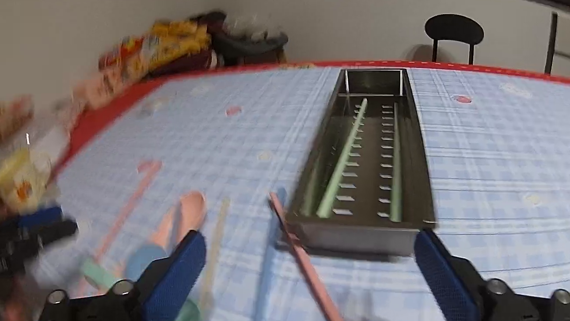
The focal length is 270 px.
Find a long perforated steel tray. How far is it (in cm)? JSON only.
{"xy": [421, 196], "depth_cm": 17.4}
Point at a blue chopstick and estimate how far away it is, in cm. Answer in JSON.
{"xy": [262, 294], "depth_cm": 16.8}
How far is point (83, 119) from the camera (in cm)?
56.8
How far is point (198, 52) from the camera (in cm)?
83.9
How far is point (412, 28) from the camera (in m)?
1.085
